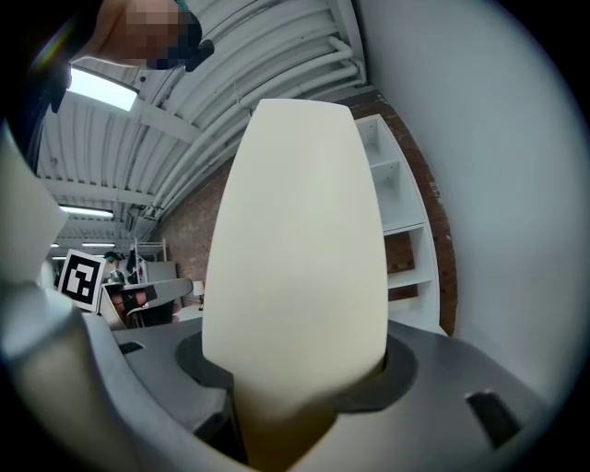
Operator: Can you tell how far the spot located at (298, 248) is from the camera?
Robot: about 6.3 cm
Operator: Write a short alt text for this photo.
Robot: Fisheye view from a gripper looking past a large cream-colored panel toward a white ceiling, a brick wall and white shelving.
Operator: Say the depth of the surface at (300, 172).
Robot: about 7.3 cm
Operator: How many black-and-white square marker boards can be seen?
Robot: There is one black-and-white square marker board, on the left side.
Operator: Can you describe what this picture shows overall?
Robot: A wide-angle camera looks across an indoor workspace with a white corrugated ceiling, pipes and bright light fixtures. A smooth cream-colored piece fills the middle of the view, with dark gray gripper parts around its base. Behind it are a brick wall and a white shelf unit, with a plain pale wall on the right and a person partly in view at the upper left.
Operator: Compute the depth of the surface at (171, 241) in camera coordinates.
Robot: about 222.6 cm
